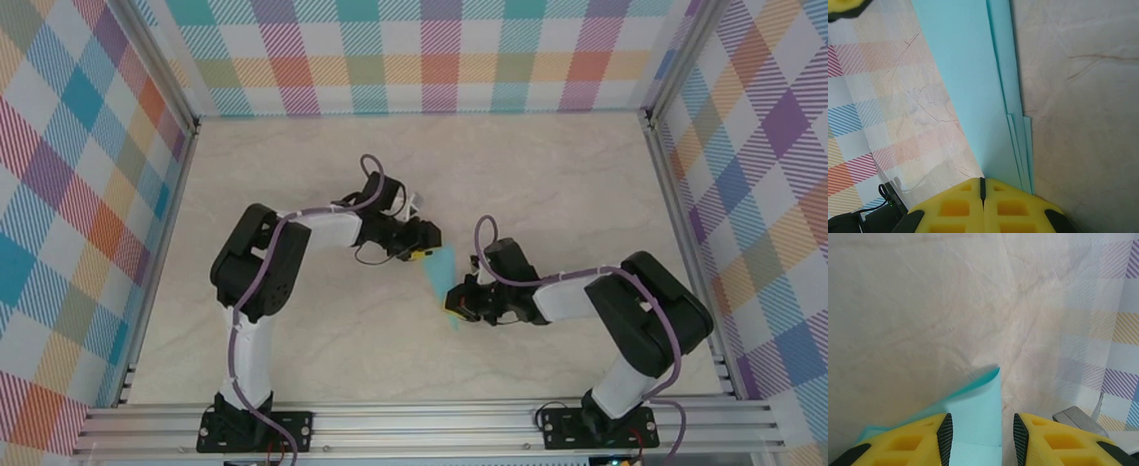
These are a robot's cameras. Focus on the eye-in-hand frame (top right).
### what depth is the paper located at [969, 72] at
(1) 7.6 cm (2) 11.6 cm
(1) 7.6 cm

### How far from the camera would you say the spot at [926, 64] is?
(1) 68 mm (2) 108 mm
(2) 108 mm

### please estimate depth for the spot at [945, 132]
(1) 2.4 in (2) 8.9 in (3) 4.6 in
(3) 4.6 in

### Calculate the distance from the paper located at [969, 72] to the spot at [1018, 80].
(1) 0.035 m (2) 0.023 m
(2) 0.023 m

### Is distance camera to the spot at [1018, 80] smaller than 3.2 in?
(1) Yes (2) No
(1) Yes

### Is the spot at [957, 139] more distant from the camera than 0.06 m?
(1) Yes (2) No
(1) Yes

